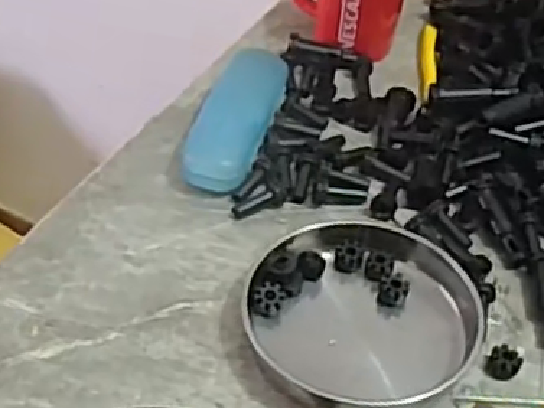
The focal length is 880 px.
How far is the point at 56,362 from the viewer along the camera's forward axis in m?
0.518

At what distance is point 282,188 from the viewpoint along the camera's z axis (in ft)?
2.059

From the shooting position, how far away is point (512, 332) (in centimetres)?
56.5

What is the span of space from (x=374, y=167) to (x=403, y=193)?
0.029m

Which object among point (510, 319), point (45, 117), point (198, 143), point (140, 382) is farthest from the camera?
point (45, 117)

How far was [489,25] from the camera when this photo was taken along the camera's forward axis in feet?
2.477

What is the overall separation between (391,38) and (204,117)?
0.233m

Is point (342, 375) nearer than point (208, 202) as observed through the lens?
Yes

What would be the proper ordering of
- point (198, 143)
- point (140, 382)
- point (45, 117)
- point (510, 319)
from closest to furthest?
point (140, 382)
point (510, 319)
point (198, 143)
point (45, 117)

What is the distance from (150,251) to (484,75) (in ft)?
1.041

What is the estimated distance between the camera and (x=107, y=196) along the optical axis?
62.4cm

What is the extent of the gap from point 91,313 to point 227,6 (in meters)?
1.154

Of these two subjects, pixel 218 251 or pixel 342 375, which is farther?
pixel 218 251

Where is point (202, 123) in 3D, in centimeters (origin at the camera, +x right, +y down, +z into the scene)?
(-5.1, -5.9, 64.7)

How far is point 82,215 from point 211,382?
165mm

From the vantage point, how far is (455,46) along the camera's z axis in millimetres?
767

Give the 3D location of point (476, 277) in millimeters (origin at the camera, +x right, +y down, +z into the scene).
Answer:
(131, 47, 572)

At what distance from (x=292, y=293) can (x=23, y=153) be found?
3.598 feet

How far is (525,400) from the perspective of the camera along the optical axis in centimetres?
52.3

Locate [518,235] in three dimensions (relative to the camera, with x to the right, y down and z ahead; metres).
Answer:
(0.167, 0.022, 0.605)

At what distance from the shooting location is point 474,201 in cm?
62.8

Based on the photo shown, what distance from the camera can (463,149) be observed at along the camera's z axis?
663 mm
